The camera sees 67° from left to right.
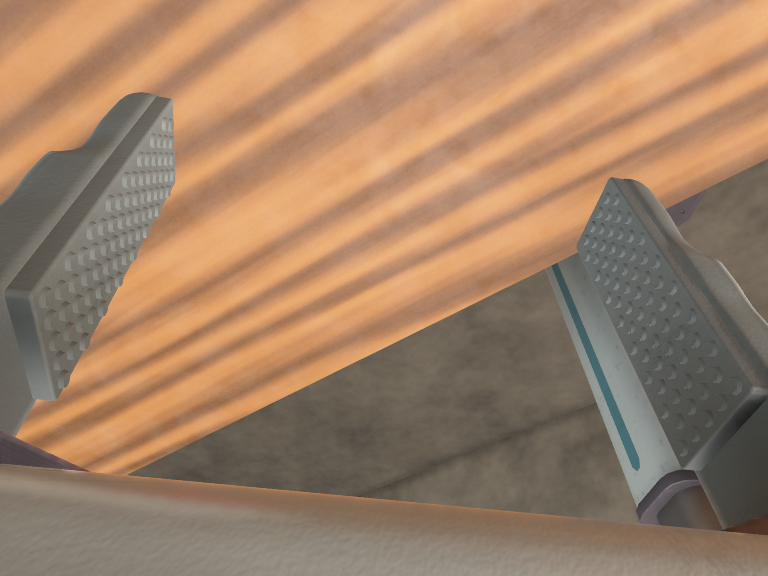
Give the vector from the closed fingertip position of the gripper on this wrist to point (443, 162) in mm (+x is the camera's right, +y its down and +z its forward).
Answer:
(49, -81, 353)

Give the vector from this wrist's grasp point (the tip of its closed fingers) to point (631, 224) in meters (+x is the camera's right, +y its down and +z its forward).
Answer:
(0.054, 0.012, -0.013)

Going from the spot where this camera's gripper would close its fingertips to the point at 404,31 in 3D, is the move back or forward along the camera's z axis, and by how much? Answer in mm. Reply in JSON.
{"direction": "forward", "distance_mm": 285}

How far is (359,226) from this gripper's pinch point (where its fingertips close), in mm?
394

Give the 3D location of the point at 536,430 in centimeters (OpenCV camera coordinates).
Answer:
(54.6, 51.0, 207.7)

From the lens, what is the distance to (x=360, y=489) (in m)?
2.328

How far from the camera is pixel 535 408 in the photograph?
79.84 inches

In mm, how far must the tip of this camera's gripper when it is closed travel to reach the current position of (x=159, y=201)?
55

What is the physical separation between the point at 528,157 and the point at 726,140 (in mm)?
165

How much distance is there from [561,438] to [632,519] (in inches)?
14.29

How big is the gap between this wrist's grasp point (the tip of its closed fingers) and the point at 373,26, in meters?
0.328

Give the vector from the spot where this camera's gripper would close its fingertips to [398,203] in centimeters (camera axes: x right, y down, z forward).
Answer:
(1.1, -4.9, 37.7)

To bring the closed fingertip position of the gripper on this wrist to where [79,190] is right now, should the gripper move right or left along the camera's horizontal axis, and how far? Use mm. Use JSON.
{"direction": "left", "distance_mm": 52}

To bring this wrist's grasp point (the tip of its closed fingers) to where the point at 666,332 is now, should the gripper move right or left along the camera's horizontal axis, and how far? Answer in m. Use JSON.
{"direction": "right", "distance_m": 0.053}

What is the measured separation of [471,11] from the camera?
42.1cm

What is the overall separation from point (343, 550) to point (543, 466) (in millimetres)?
2083

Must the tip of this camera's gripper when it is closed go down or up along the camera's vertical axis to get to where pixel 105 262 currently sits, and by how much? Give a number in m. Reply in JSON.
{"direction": "down", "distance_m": 0.022}

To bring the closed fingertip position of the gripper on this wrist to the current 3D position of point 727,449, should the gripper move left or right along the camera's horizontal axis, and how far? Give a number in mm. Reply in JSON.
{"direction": "right", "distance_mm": 56}

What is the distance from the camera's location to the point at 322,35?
43.0 cm

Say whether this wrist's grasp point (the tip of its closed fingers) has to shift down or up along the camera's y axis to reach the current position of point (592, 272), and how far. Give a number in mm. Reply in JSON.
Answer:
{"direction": "down", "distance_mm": 23}
